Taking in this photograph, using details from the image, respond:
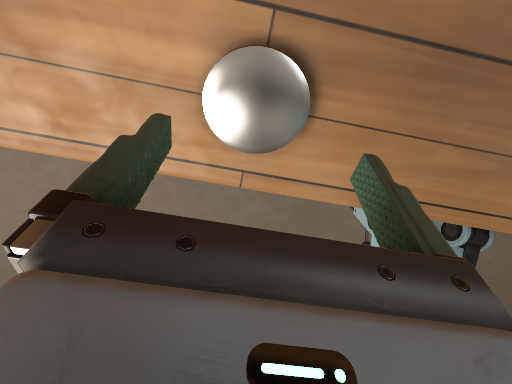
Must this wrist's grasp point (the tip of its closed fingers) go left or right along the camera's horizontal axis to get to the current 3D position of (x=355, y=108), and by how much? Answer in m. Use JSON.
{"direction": "right", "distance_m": 0.066}

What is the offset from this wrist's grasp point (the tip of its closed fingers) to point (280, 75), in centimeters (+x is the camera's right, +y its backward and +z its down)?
(0.9, -1.5, -5.1)

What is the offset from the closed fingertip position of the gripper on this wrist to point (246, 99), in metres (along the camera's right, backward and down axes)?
(-0.013, -0.025, -0.039)

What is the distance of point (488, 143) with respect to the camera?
0.660 ft

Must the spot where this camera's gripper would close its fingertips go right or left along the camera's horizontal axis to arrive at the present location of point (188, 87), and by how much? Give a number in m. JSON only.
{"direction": "left", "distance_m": 0.055}

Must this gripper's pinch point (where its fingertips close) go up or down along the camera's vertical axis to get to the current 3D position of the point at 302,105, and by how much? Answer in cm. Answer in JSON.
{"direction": "up", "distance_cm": 3.5}

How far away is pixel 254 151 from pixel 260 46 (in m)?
0.07

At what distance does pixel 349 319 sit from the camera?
52 mm

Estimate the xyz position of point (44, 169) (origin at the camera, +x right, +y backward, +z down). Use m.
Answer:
(-0.972, -1.173, -0.103)

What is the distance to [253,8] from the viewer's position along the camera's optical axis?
0.499ft

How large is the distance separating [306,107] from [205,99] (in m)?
0.07

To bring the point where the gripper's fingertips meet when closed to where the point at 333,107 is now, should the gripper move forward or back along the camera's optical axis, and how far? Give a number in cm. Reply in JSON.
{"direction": "forward", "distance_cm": 3.7}

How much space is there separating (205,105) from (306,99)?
7.1cm

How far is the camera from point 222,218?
1.33 metres

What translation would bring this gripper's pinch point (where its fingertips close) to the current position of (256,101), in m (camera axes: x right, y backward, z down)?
(-0.006, -0.026, -0.038)

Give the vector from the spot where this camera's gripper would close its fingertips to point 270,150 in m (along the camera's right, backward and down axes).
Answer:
(0.005, -0.051, -0.008)

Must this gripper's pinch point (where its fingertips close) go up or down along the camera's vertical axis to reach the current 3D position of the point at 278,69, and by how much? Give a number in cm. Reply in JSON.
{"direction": "up", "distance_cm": 5.3}

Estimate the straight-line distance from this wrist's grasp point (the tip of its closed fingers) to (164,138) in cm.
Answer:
5.7

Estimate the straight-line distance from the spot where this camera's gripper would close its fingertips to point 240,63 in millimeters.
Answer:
60

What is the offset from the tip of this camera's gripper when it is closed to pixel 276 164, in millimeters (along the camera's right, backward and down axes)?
(11, -69, 1)
